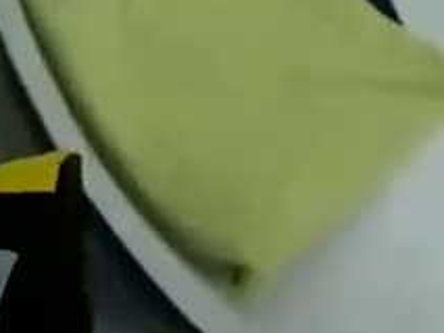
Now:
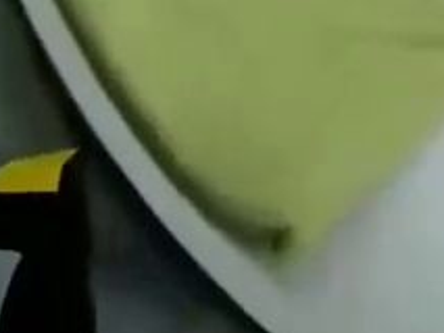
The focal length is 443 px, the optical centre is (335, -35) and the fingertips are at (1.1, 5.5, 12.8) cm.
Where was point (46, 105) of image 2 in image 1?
[21, 128]
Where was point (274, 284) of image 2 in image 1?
[235, 313]
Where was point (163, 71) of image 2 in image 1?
[132, 104]
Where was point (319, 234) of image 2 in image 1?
[279, 270]
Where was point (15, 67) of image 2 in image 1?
out of view
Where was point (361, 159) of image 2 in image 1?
[322, 198]
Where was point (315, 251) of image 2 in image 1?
[274, 286]
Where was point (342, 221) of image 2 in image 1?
[302, 259]
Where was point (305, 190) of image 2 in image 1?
[268, 225]
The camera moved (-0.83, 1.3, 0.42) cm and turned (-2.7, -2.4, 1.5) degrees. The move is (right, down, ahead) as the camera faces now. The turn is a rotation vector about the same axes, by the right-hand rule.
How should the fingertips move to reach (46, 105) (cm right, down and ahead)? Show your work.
In image 1: (21, 128)
Lens distortion: too large to triangulate
Depth by eye ≈ 22.2 cm
Right of the camera ≈ -17.9 cm
Down from the camera ≈ 8.7 cm
Offset = (right, down, depth) - fingertips = (-17.9, 8.7, 22.2) - (1.1, 5.5, 12.8) = (-19.0, 3.2, 9.4) cm
Between the fingers? no
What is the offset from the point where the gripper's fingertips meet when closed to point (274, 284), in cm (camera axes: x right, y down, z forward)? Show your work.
In image 1: (235, 313)
Lens distortion: too large to triangulate
Depth by eye ≈ 16.5 cm
Right of the camera ≈ -2.9 cm
Down from the camera ≈ 14.9 cm
Offset = (right, down, depth) - fingertips = (-2.9, 14.9, 16.5) - (1.1, 5.5, 12.8) = (-4.0, 9.4, 3.7) cm
Between the fingers? no
